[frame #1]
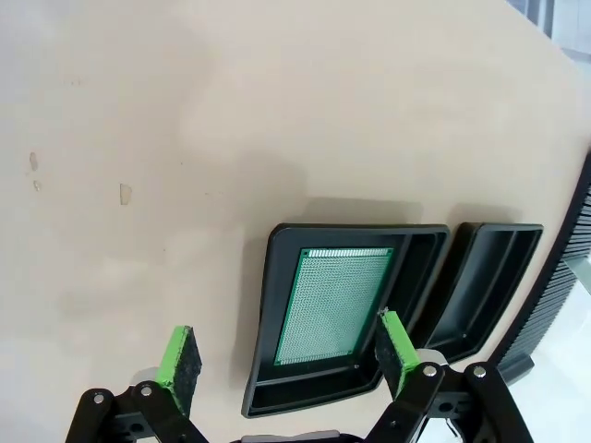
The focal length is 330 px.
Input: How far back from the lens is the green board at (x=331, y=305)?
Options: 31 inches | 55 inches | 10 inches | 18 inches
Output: 10 inches
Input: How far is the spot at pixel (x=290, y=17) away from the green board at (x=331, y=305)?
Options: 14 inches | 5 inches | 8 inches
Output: 8 inches
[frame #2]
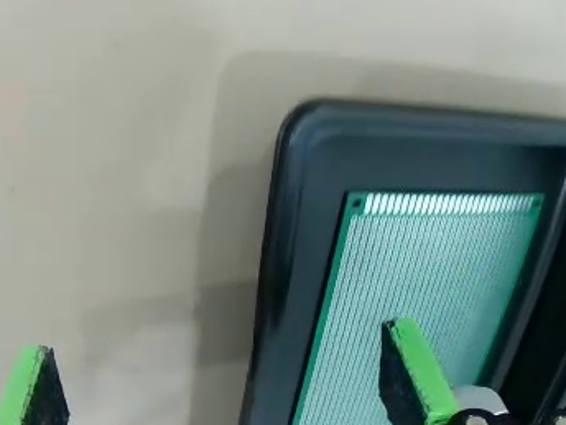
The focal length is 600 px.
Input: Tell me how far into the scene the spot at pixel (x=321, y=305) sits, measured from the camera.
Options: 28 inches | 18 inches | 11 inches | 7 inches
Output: 7 inches
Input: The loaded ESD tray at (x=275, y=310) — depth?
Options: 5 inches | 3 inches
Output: 5 inches
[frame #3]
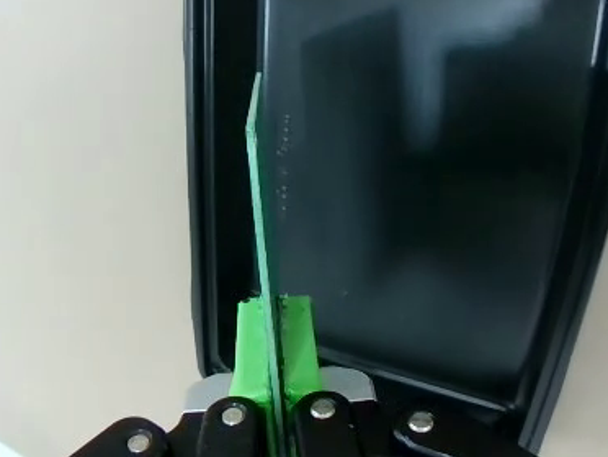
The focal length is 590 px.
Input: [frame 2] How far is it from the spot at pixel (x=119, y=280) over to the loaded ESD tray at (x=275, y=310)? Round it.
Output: 2 inches
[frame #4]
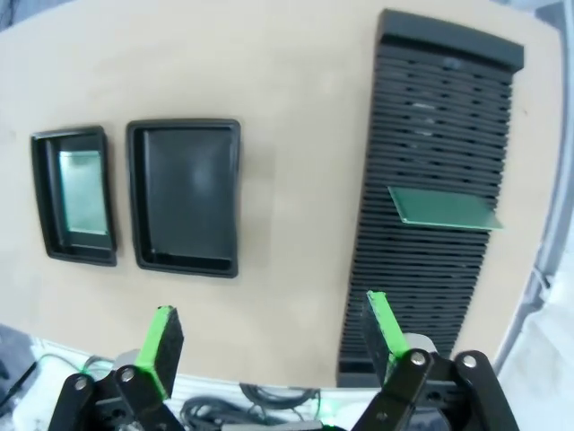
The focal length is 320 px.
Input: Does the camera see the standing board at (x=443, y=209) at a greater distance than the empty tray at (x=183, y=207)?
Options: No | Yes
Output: No
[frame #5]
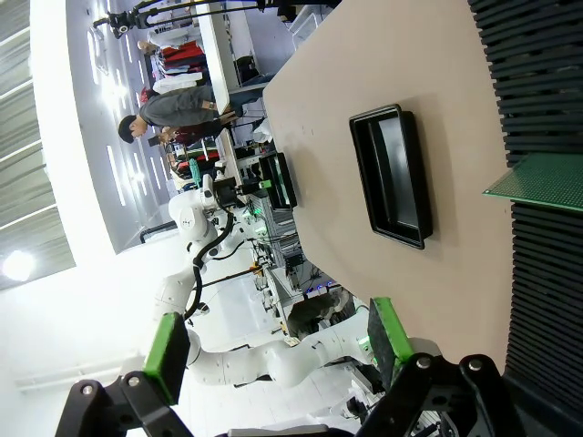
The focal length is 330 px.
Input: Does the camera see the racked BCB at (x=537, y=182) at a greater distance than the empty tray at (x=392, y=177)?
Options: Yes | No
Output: No
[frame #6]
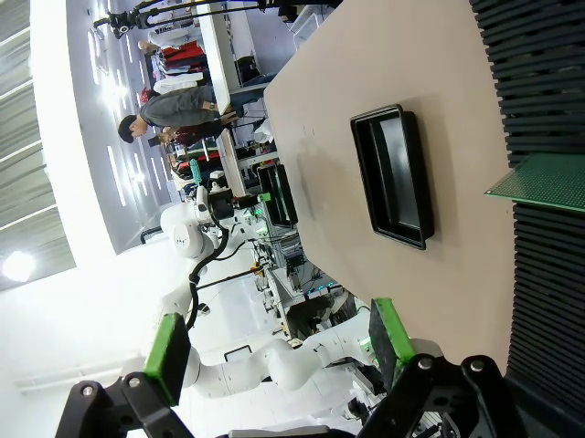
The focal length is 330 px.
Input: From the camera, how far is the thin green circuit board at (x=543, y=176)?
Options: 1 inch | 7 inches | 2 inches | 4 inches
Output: 7 inches
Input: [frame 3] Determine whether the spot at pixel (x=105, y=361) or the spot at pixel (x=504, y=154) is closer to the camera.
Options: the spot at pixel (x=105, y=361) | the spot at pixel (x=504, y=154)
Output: the spot at pixel (x=504, y=154)
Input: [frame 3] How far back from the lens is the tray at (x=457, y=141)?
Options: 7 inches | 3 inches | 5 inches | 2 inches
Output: 7 inches
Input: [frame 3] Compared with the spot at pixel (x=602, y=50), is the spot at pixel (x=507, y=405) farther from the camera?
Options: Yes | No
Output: Yes
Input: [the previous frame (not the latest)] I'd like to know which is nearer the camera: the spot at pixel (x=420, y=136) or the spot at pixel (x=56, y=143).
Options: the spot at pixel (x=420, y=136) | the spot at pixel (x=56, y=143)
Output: the spot at pixel (x=420, y=136)
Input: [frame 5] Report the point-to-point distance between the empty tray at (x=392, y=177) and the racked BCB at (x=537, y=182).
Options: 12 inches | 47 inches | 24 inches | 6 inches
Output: 12 inches
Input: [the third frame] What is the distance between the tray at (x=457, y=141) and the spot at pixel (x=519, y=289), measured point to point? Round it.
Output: 2 inches
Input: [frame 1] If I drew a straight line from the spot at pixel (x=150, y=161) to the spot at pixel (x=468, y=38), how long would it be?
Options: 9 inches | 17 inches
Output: 9 inches
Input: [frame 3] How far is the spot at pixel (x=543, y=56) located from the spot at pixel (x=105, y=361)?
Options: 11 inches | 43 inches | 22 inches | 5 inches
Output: 11 inches
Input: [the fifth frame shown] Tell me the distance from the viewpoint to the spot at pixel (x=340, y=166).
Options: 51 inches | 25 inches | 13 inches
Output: 25 inches
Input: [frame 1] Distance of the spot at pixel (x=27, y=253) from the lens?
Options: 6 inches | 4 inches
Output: 6 inches
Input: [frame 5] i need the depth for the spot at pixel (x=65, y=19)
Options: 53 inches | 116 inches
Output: 116 inches
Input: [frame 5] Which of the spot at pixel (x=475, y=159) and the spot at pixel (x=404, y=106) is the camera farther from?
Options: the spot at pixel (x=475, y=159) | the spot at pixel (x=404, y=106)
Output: the spot at pixel (x=404, y=106)
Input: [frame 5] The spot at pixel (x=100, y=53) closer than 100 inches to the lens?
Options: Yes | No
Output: No
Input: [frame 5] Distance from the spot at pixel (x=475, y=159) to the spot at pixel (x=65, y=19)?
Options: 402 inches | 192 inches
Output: 192 inches
